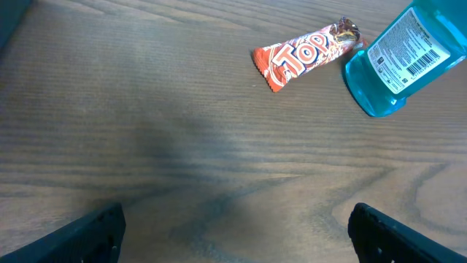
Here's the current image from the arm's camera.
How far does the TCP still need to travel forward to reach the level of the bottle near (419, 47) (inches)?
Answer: Along the tool axis, the bottle near (419, 47) sits beyond the tool tip by 5.8 in.
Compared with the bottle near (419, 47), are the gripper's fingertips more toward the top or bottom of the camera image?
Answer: The gripper's fingertips are closer to the bottom edge than the bottle near (419, 47).
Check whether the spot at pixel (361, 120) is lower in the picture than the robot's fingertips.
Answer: No.
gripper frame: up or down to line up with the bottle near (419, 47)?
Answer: In the gripper frame, pointing straight at the bottle near (419, 47) requires the gripper to move up.
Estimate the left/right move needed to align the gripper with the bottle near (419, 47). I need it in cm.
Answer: The arm's lateral step to align the jaws with the bottle near (419, 47) is 16.3 cm to the right.
